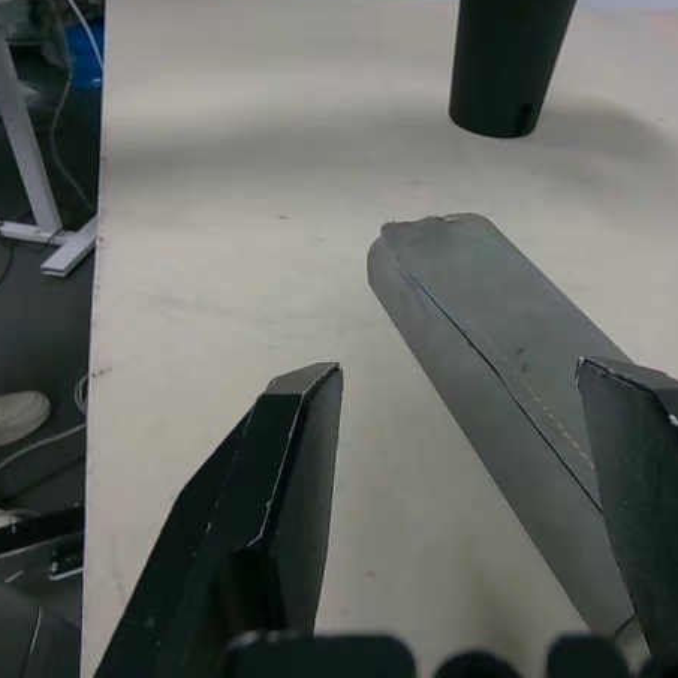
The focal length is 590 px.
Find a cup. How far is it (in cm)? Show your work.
Location: (514, 41)
Edges: (456, 41), (560, 50)
Size in pixels = sqrt((560 - 456)^2 + (50 - 41)^2) = 104 px
Real size: about 6.2 cm
Depth = focal length * real size / size in pixels = 590 * 6.2 / 104 = 35.2 cm
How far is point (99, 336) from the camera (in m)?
0.201
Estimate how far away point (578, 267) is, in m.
0.265
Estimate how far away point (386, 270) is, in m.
0.211
